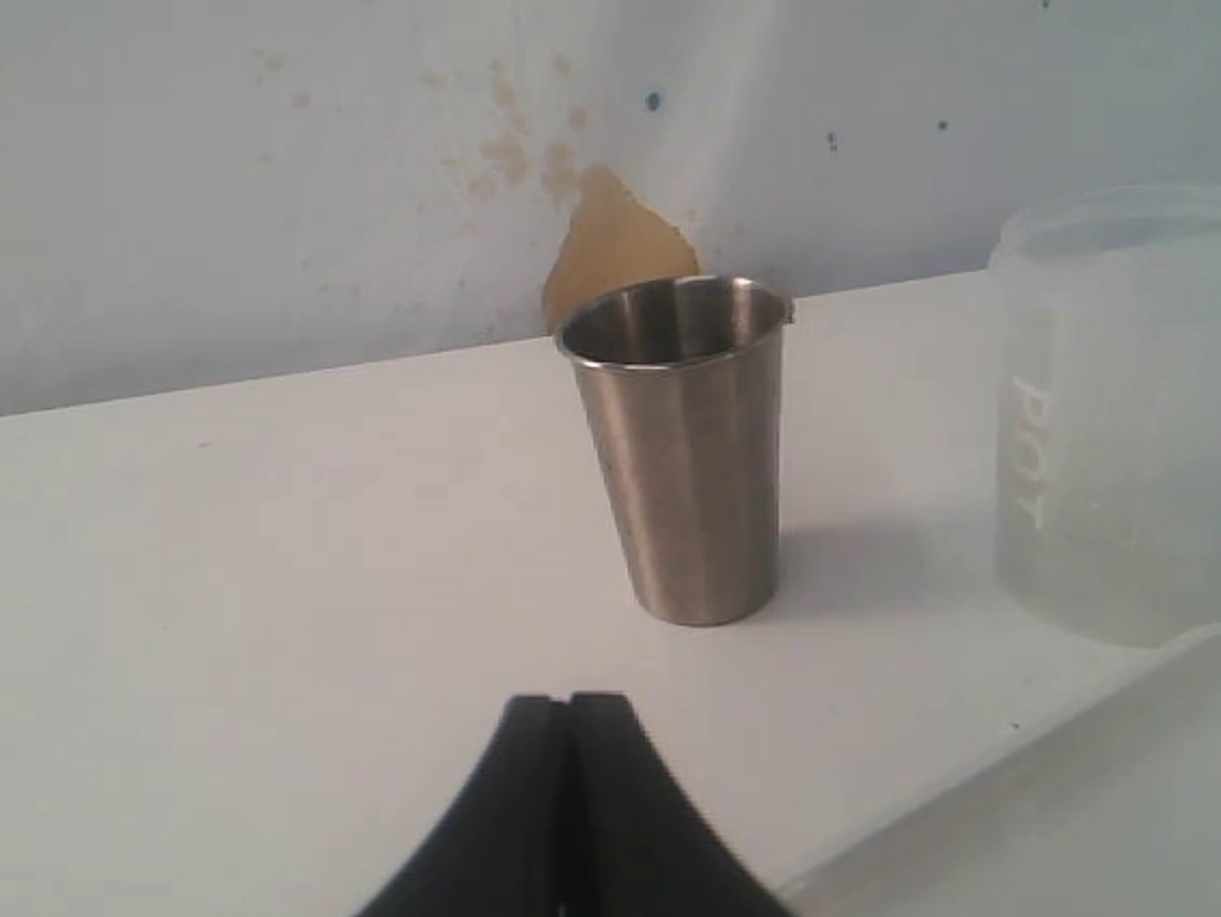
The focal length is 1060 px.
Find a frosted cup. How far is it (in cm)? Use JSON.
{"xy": [1120, 281], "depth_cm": 34.8}
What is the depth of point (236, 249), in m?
0.770
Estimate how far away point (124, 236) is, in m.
0.765
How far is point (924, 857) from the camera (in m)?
0.330
